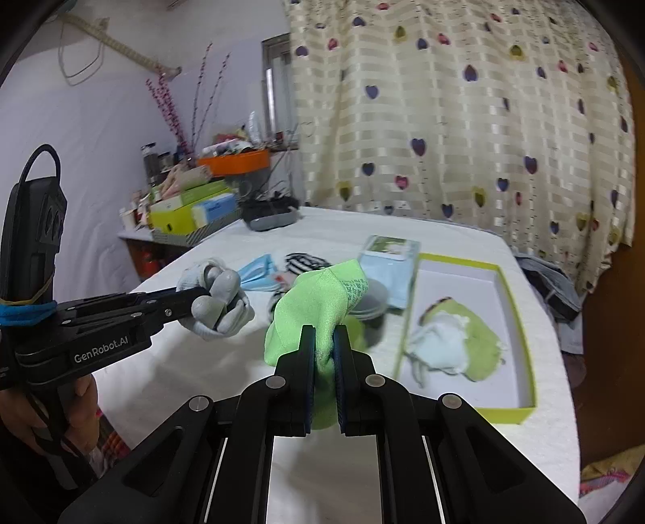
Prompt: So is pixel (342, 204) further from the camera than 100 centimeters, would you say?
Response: no

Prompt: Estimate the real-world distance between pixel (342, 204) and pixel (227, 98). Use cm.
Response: Around 74.5 centimeters, point to point.

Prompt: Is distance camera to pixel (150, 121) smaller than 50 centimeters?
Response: no

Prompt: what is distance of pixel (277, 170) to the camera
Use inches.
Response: The camera is 39.0 inches from pixel (277, 170).

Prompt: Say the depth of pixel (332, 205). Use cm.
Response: Its depth is about 84.7 centimeters.

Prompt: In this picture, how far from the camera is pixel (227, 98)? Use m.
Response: I'd estimate 0.872 meters.

